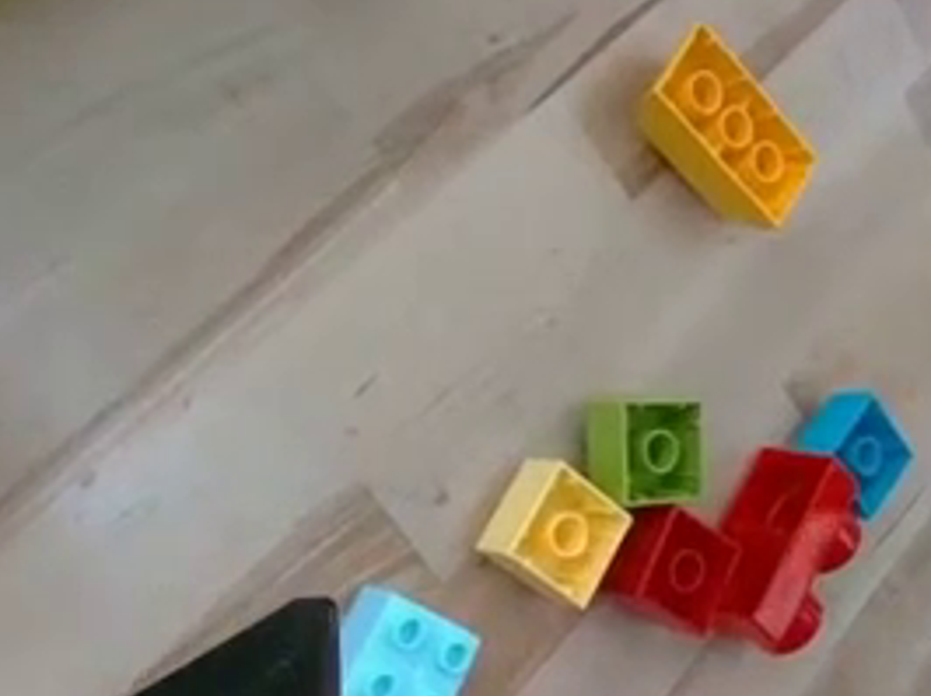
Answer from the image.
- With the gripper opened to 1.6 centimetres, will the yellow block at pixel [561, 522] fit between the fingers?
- no
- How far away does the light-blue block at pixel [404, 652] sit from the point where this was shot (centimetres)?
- ~30.3 centimetres
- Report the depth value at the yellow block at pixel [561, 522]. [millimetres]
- ~331 millimetres
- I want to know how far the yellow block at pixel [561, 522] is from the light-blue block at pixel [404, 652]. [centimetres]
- ~6.0 centimetres
